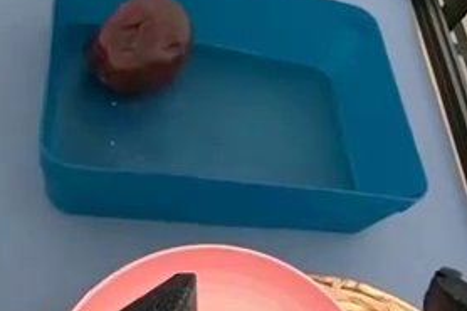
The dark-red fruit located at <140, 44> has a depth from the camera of 359 mm.
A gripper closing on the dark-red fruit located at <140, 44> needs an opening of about 75 mm.
